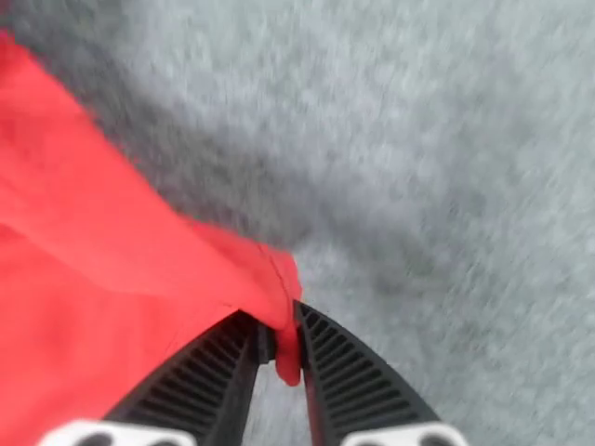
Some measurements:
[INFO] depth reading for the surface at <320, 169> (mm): 213
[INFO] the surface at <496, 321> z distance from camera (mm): 237
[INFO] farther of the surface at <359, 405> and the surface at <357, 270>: surface at <357, 270>
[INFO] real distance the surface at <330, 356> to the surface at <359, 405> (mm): 17
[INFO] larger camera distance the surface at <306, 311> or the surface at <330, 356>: surface at <306, 311>
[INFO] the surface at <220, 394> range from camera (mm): 89
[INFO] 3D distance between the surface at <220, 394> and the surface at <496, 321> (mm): 195
